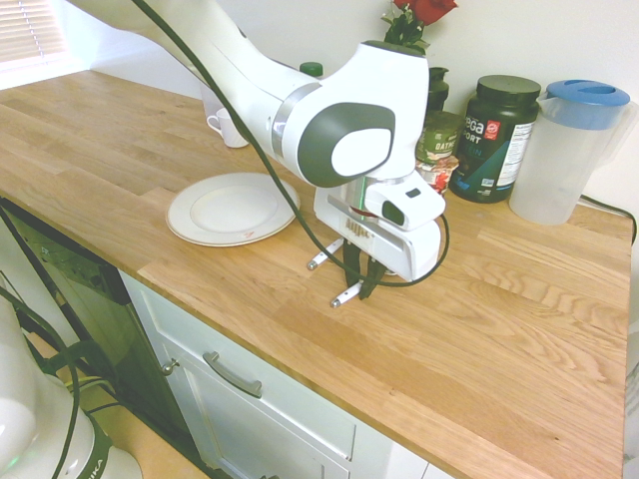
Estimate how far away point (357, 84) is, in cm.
36.3
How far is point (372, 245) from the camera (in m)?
0.511
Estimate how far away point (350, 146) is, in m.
0.358
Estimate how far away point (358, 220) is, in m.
0.517
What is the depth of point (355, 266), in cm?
58.6
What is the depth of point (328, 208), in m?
0.557
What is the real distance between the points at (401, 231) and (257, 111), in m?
0.203
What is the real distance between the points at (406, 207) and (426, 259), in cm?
7.2
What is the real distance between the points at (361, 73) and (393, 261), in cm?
22.7
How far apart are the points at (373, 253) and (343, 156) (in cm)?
18.9
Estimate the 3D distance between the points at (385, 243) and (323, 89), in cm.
20.8
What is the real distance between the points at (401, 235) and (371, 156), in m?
0.113
